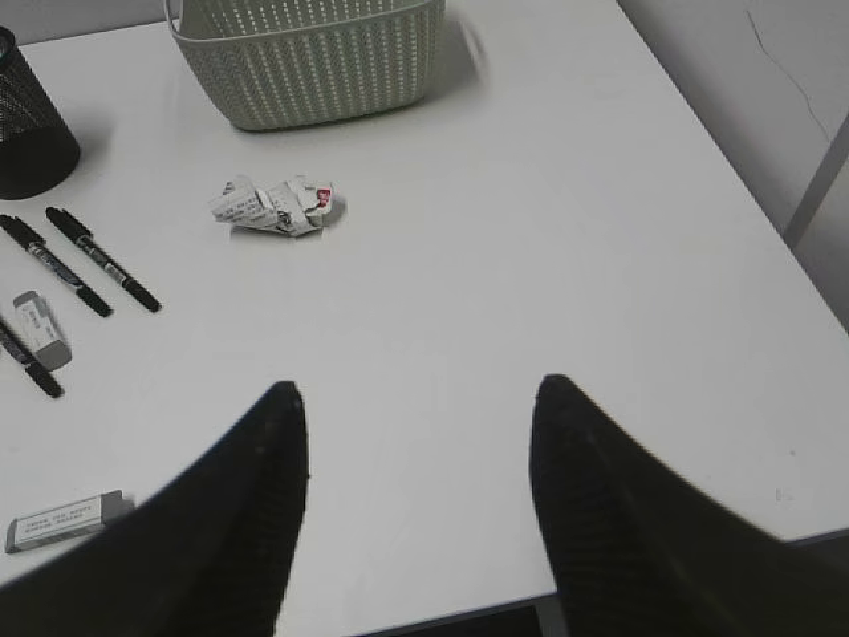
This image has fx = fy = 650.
**Question:** Could you tell me the side and height adjustment to line the gripper up with the grey eraser at (65,522)? In cm, please.
**Answer:** 17.3 to the left / 16.4 down

**Question:** Which horizontal and vertical shift centers the end effector on the sage-green woven-pattern plastic basket at (312,60)? In cm, please.
**Answer:** 6.8 to the left / 3.3 up

**Question:** how far is the crumpled white printed paper wad at (276,205) away from the gripper tips
In cm, please.
**Answer:** 33.7

**Question:** Tell me the distance between the camera and the sage-green woven-pattern plastic basket at (312,60). In cm, please.
**Answer:** 45.5

